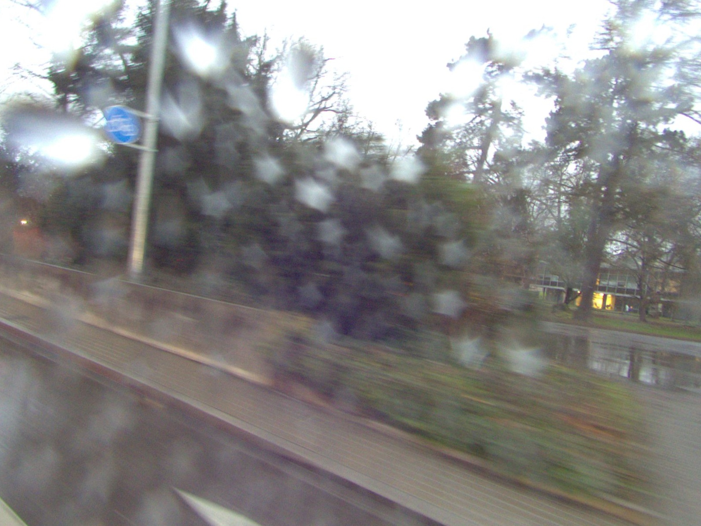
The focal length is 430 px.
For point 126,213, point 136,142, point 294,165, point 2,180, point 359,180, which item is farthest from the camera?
point 2,180

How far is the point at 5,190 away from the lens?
1935cm

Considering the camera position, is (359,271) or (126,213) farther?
(126,213)

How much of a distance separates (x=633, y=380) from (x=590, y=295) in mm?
21830

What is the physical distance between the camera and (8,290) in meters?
8.52

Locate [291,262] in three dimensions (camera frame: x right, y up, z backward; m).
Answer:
(-0.88, 0.00, -6.31)

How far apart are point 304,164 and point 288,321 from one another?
2.12 meters

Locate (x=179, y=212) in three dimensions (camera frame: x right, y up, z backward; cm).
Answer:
(-372, 106, -927)

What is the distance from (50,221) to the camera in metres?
11.0

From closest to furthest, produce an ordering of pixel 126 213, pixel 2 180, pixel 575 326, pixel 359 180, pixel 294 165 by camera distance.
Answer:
pixel 359 180, pixel 294 165, pixel 126 213, pixel 2 180, pixel 575 326

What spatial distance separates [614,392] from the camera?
19.0 feet

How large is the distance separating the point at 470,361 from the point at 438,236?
192cm

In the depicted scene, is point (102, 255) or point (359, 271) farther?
point (102, 255)

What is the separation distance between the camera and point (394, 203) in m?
6.08

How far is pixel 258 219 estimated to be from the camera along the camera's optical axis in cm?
657

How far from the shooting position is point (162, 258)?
30.1 ft

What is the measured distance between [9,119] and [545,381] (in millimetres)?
20711

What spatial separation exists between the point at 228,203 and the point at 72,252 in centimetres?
519

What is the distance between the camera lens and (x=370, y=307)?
583cm

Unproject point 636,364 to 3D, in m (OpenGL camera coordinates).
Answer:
(7.08, -2.43, -11.08)

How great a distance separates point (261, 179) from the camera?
687cm

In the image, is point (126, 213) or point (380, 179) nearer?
point (380, 179)

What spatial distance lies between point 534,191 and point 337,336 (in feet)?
14.0
